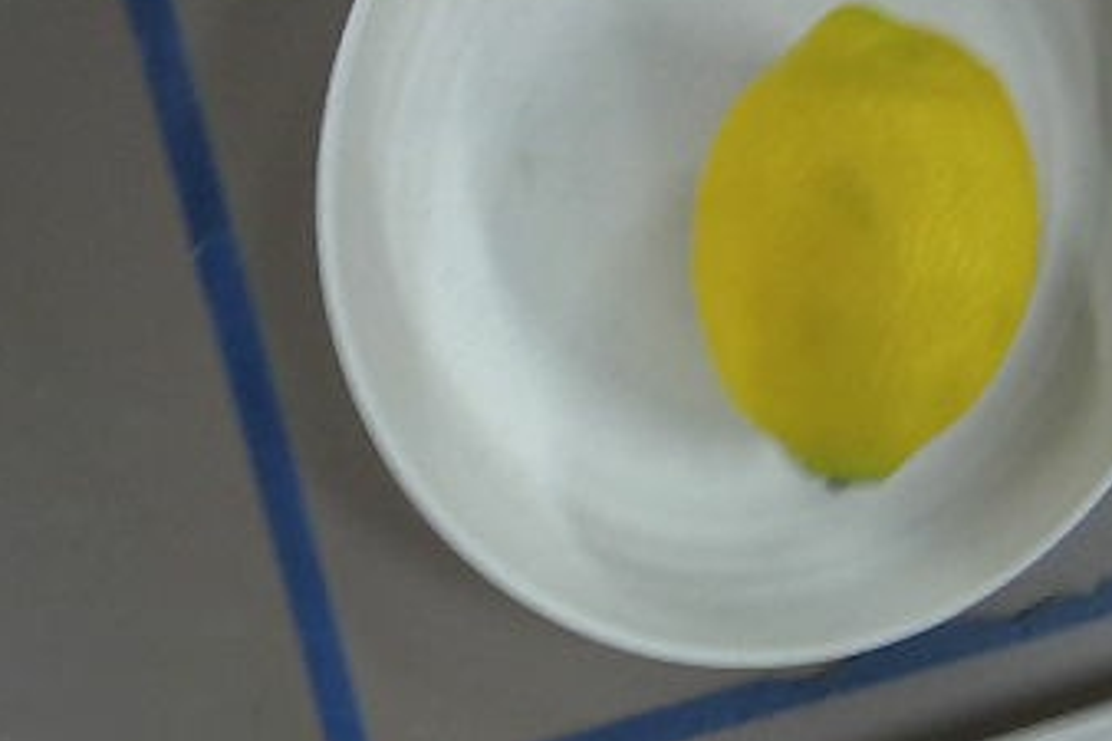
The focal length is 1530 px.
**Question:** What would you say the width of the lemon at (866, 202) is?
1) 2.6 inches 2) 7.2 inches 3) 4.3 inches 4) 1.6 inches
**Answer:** 1)

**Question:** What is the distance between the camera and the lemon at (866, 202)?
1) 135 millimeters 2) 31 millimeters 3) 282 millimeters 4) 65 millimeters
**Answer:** 3)

